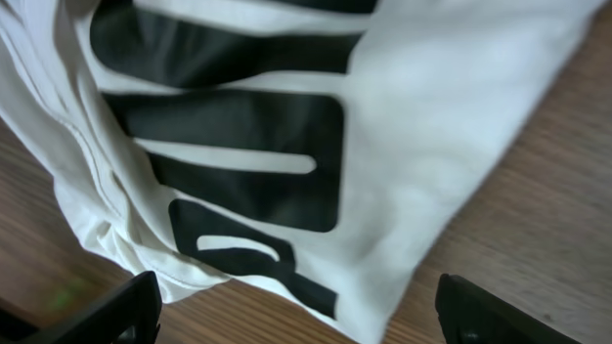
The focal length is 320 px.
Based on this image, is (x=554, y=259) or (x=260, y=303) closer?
(x=554, y=259)

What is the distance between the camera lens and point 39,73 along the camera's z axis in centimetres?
17.3

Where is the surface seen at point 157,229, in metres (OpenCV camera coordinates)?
(-0.090, 0.035, 0.191)

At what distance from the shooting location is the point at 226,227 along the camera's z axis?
18.6 cm

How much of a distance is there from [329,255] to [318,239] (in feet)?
0.038

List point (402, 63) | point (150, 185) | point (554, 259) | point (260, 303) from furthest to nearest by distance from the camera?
point (260, 303)
point (150, 185)
point (554, 259)
point (402, 63)

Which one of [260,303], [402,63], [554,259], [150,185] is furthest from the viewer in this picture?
[260,303]

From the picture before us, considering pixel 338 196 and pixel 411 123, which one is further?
pixel 338 196

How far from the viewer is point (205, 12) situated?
0.139 m

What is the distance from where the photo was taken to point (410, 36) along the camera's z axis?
0.124m

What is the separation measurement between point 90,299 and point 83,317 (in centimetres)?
26.5

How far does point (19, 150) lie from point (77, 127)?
0.254ft

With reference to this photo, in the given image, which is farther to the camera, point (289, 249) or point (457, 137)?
point (289, 249)

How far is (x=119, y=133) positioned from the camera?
0.576 feet

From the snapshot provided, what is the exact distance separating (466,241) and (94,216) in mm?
225

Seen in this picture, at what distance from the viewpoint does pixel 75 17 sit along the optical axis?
159mm

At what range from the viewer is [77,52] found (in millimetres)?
165

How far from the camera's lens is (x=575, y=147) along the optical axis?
0.419 ft

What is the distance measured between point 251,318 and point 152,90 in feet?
0.534

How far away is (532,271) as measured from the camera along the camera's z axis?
0.154m

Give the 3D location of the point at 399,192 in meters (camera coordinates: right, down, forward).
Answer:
(0.044, 0.010, 0.150)

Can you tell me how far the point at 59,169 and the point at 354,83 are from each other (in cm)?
18.5

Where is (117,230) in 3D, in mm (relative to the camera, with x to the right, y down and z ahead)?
(-120, 37, 201)
